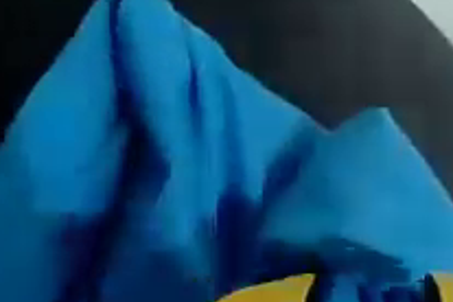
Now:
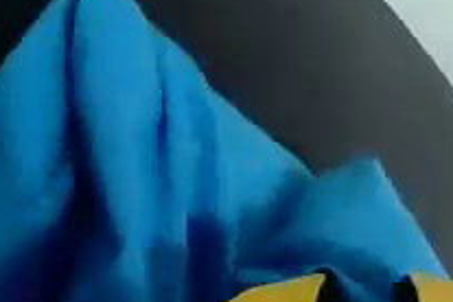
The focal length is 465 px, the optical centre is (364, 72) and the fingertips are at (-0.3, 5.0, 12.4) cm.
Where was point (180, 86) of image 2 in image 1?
[207, 69]
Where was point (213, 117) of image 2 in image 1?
[235, 91]
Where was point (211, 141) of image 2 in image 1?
[233, 112]
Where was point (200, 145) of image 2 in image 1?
[224, 116]
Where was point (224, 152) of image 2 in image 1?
[244, 120]
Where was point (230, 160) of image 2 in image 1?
[250, 127]
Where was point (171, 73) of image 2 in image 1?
[200, 58]
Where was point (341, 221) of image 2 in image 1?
[358, 171]
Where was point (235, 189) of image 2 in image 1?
[256, 150]
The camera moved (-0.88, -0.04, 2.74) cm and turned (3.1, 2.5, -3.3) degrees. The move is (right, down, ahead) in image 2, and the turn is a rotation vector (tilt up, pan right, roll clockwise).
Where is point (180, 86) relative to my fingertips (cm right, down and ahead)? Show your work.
Match in image 1: (207, 69)
Lens distortion: too large to triangulate
Estimated depth ≈ 13.4 cm
Right of the camera ≈ -5.6 cm
Down from the camera ≈ 0.4 cm
From the fingertips = (right, down, depth) - fingertips = (-5.6, 0.4, 13.4) - (-0.3, 5.0, 12.4) = (-5.3, -4.6, 1.0) cm
Would the fingertips close on that exact spot? no
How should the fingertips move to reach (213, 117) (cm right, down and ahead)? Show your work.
Match in image 1: (235, 91)
Lens distortion: small
Corrected for the turn = (235, 91) rotated by (-3.1, -2.5, 3.3) degrees = (211, 109)
Shift in y = 109 - 117 = -8 px, too small to triangulate
Estimated depth ≈ 14.1 cm
Right of the camera ≈ -4.8 cm
Down from the camera ≈ 1.4 cm
From the fingertips = (right, down, depth) - fingertips = (-4.8, 1.4, 14.1) - (-0.3, 5.0, 12.4) = (-4.5, -3.6, 1.7) cm
Would the fingertips close on that exact spot? no
